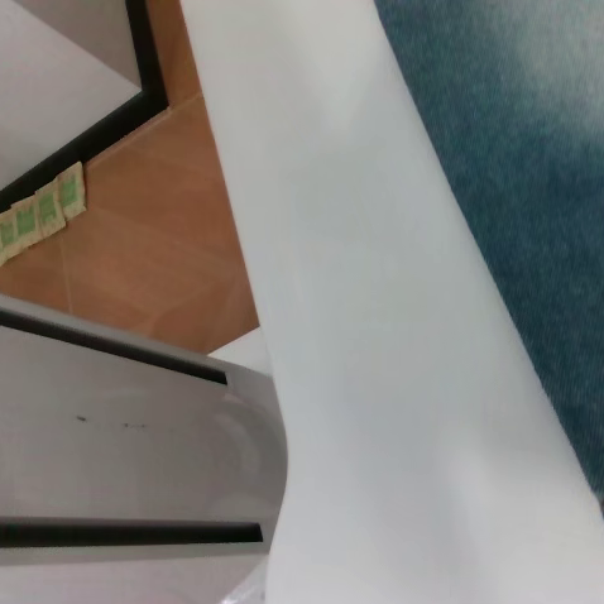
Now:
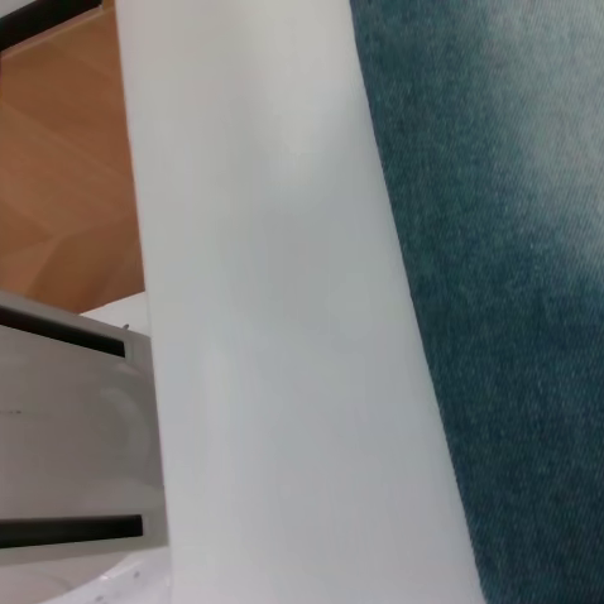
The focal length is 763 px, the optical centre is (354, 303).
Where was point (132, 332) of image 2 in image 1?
[231, 364]
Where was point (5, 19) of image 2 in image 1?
[86, 133]
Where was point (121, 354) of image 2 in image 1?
[225, 382]
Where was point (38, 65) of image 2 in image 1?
[119, 168]
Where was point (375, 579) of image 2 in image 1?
[456, 408]
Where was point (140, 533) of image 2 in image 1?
[260, 539]
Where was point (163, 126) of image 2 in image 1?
[241, 114]
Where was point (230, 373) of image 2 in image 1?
[319, 283]
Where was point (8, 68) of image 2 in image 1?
[94, 176]
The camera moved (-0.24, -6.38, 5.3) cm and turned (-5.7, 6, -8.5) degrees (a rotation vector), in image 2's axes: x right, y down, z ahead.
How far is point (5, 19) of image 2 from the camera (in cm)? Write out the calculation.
Same point in image 1: (86, 133)
Lens distortion: small
Corrected for the turn = (86, 133) rotated by (5.7, -6, 8.5) degrees = (19, -5)
Parallax in y = -5 − 19 = -24 px
Pixels from centre = -5 − 303 = -308 px
Depth = (focal length × move down − pixels from centre × move ahead) ÷ parallax = (763 × (-6.38) − (-308) × 5.3) ÷ (-24) = (-4867.94 − (-1632.4)) ÷ (-24) = -3235.54 ÷ (-24) = 134.8 cm
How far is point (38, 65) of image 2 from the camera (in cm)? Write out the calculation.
Same point in image 1: (119, 168)
Lens distortion: small
Corrected for the turn = (119, 168) rotated by (5.7, -6, 8.5) degrees = (51, 39)
Parallax in y = 39 − 65 = -26 px
Pixels from centre = 39 − 303 = -264 px
Depth = (focal length × move down − pixels from centre × move ahead) ÷ parallax = (763 × (-6.38) − (-264) × 5.3) ÷ (-26) = (-4867.94 − (-1399.2)) ÷ (-26) = -3468.74 ÷ (-26) = 133.4 cm
